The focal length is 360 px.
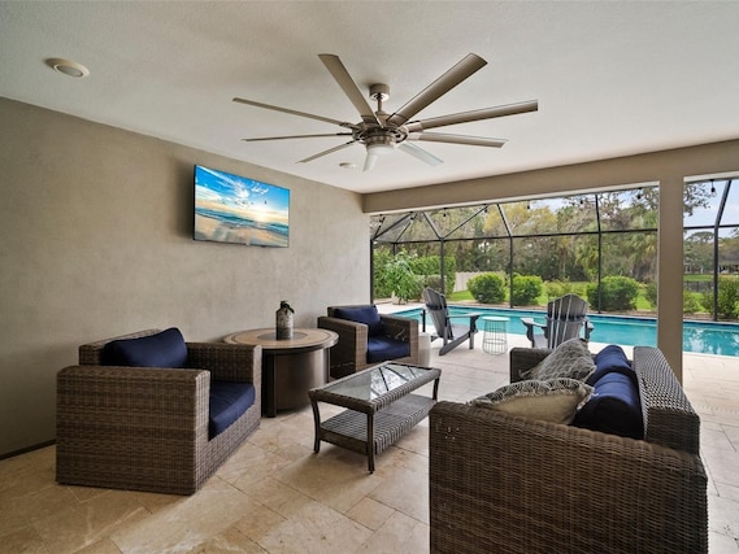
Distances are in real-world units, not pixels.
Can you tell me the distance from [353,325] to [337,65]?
274 centimetres

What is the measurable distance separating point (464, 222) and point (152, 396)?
7.55m

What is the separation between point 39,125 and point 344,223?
3512mm

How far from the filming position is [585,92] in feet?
8.11

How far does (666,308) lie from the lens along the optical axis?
12.1 ft

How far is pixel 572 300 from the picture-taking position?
4.52 meters

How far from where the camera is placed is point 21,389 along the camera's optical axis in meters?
2.52

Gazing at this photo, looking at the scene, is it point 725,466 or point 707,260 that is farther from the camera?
point 707,260

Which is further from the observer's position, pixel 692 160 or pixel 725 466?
pixel 692 160

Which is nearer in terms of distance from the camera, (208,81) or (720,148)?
(208,81)

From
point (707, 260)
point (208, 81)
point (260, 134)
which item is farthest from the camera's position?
point (707, 260)

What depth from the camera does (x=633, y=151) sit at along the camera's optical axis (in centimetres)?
371

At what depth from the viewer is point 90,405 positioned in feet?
6.78

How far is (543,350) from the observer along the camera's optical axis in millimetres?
2764

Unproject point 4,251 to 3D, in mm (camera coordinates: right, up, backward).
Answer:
(-2508, 179, -2410)

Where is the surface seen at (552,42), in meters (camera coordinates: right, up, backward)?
(0.96, 1.23, -1.91)

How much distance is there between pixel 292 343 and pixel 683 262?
152 inches

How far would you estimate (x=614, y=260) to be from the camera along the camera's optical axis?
28.2 ft

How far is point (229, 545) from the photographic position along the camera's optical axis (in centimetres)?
166

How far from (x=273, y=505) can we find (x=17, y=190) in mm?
2732

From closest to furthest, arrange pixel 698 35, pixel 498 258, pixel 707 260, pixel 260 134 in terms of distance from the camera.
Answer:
pixel 698 35
pixel 260 134
pixel 707 260
pixel 498 258

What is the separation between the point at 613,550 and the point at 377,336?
3.47 m

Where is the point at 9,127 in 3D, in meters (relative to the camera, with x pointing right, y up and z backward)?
(-2.49, 1.03, -2.43)
